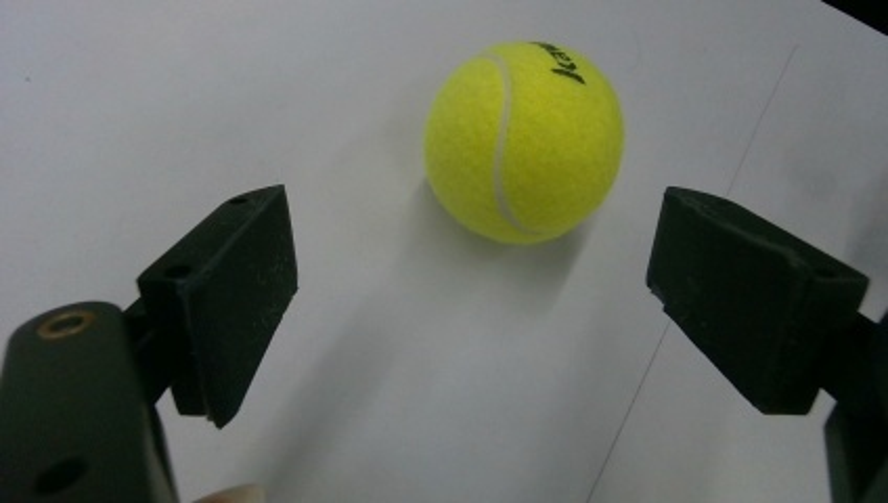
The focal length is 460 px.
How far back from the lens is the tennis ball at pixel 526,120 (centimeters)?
12.6 centimeters

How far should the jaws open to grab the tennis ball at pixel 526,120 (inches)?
2.4 inches

